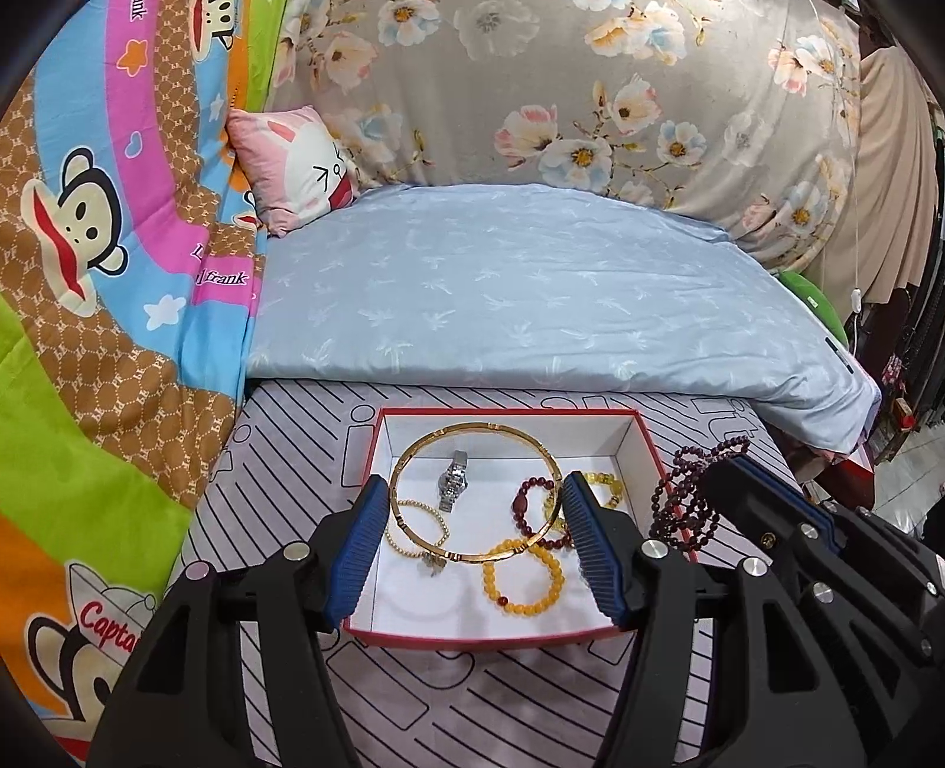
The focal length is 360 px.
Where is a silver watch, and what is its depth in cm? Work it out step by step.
Position in the image: (450, 484)
Edge pixels: (452, 507), (453, 455)
Size in the image = sqrt((453 - 452)^2 + (507 - 455)^2) = 52 px
True size: about 4.5 cm
Distance from the camera = focal length * true size / size in the image = 360 * 4.5 / 52 = 31.2 cm
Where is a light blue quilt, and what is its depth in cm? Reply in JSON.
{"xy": [533, 286], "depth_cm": 53.4}
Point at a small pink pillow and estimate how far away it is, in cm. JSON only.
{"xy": [290, 158], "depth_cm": 63.9}
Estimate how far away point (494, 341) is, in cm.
42.2
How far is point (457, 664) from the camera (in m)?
0.195
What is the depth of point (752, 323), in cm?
54.1
